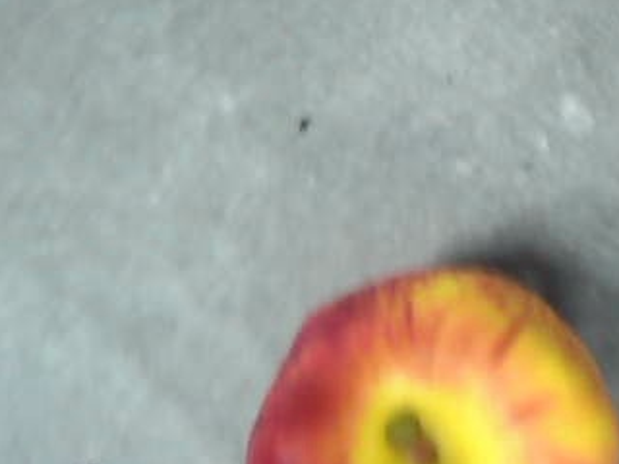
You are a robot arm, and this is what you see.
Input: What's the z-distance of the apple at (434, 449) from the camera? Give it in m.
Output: 0.152
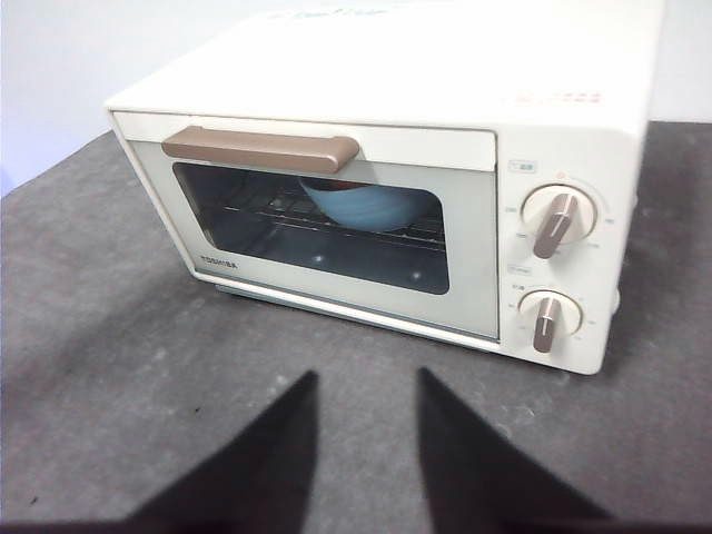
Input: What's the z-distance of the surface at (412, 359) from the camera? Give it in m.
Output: 0.400
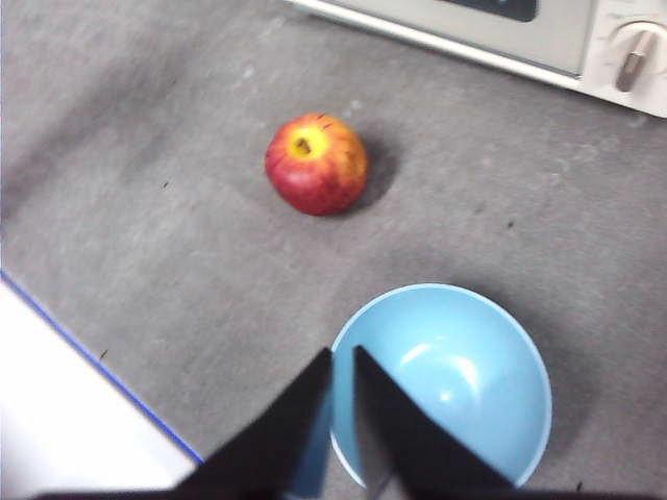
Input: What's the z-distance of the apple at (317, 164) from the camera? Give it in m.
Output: 0.321
